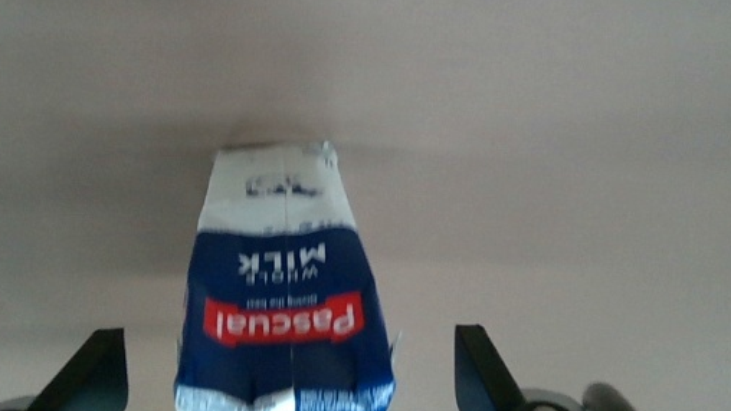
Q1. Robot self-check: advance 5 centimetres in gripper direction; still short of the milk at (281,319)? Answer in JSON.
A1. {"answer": false}

